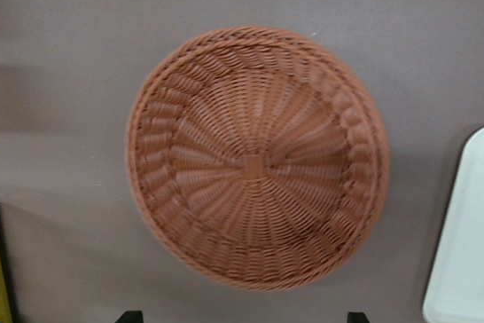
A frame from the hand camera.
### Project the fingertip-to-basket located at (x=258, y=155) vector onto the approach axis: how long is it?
10.3 in.

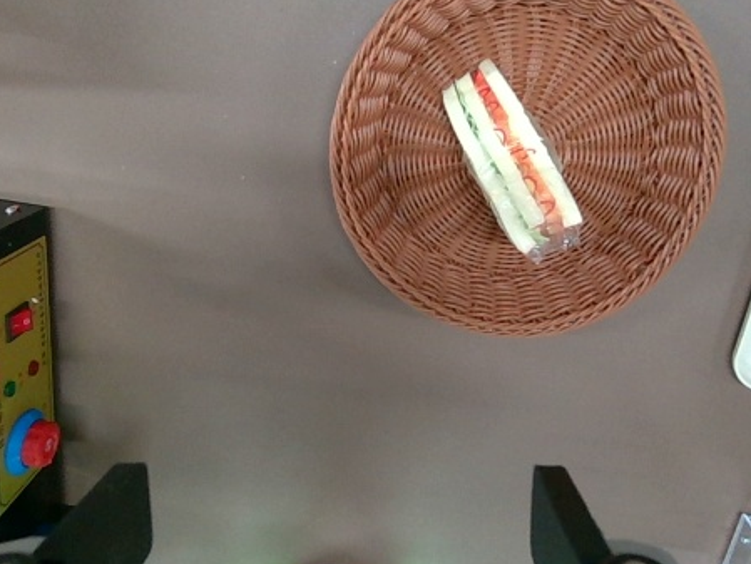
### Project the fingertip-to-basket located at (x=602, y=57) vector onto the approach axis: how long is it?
14.4 in.

